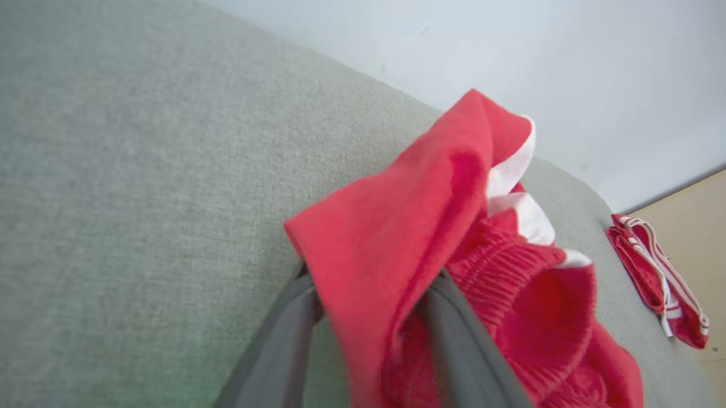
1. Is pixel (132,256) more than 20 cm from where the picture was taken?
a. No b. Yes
a
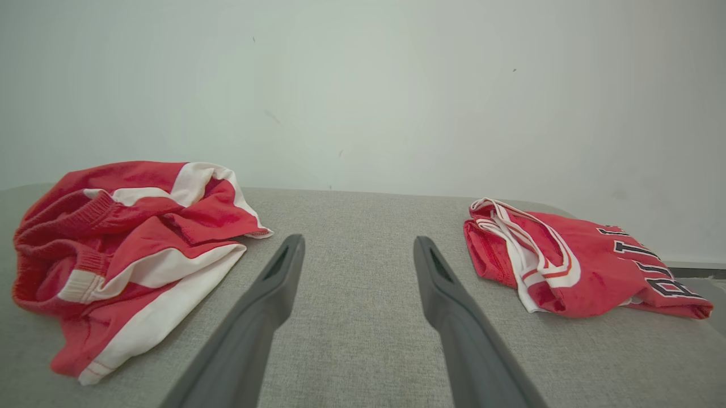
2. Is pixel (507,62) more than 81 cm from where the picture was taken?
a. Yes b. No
b
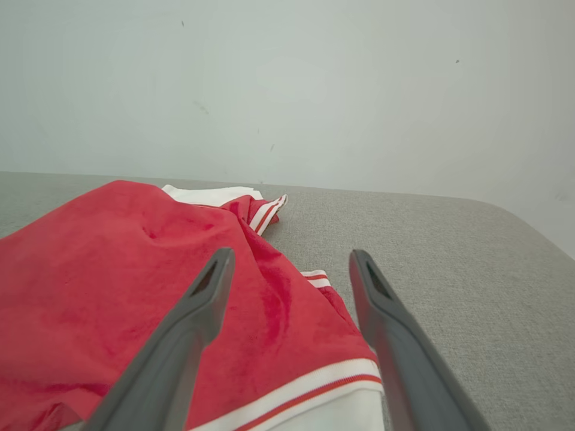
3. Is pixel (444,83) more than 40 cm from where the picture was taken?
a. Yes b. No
a
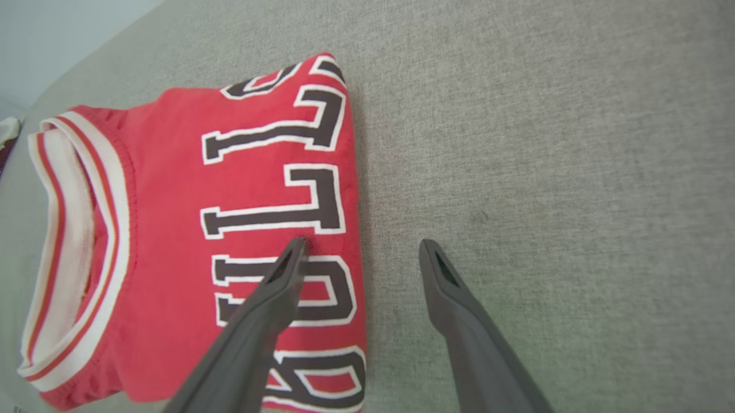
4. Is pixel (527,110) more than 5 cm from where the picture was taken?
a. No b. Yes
b
